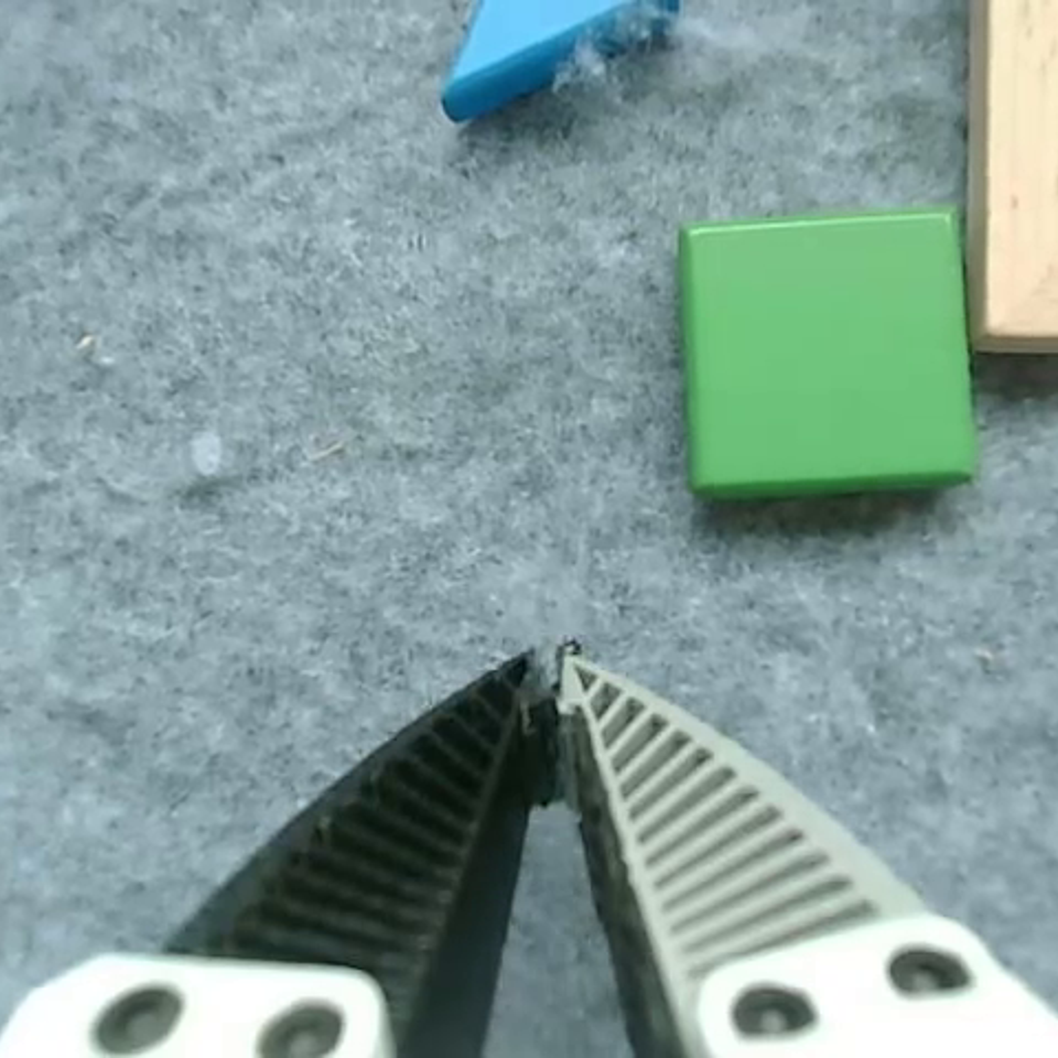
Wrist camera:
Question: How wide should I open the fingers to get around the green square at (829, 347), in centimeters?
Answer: 3.6 cm

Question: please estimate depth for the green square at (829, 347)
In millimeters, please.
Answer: 125 mm

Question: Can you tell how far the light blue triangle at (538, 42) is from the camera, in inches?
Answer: 5.2 in

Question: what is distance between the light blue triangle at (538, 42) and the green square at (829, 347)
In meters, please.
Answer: 0.055 m

